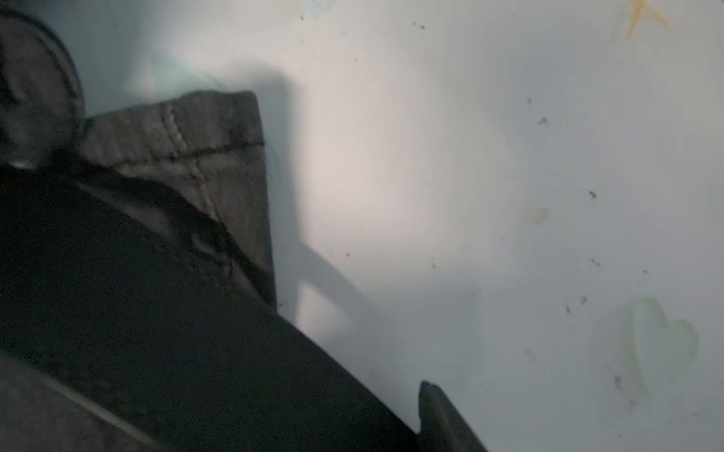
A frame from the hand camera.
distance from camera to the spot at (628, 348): 139 mm
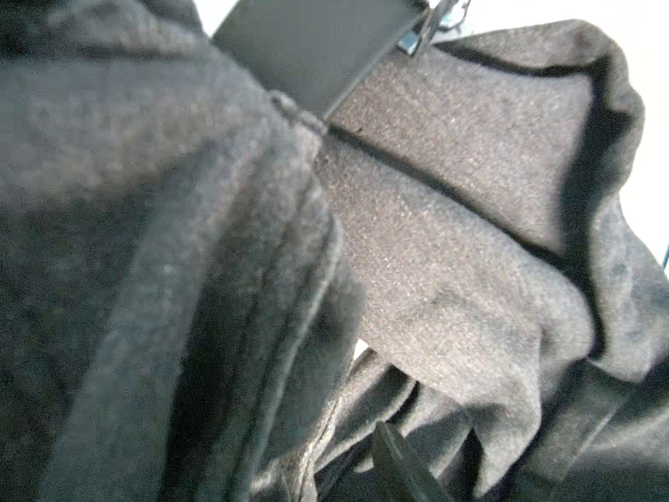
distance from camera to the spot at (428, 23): 87 mm
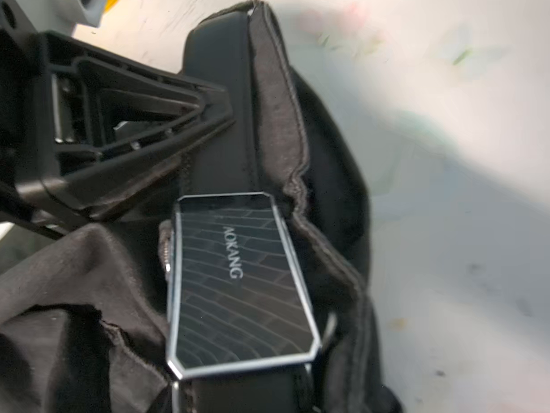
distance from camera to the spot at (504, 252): 199 mm
